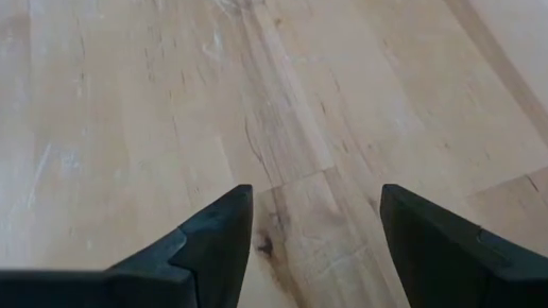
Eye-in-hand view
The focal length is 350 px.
Q1. the camera and the spot at pixel 393,118 less than 100mm apart?
A1. no

Q2. distance camera the spot at pixel 416,50
Roughly is fine.
A2. approx. 164mm

Q3. How far are the spot at pixel 97,186 and the spot at pixel 289,96 from each other? Roughly is fine.
A3. approx. 96mm

Q4. how far away is the spot at pixel 147,89 from the spot at pixel 414,84
Roughly is fine.
A4. approx. 130mm

Q5. Estimate depth: the spot at pixel 289,96. Roughly is fine.
A5. approx. 163mm

Q6. Could you estimate how far the spot at pixel 97,186 is from the camera? Roughly is fine.
A6. approx. 157mm

Q7. Estimate depth: the spot at pixel 147,89. Roughly is fine.
A7. approx. 173mm

Q8. Give an estimate of the distance between the spot at pixel 416,50 and the spot at pixel 247,46. Roughly is fine.
A8. approx. 84mm

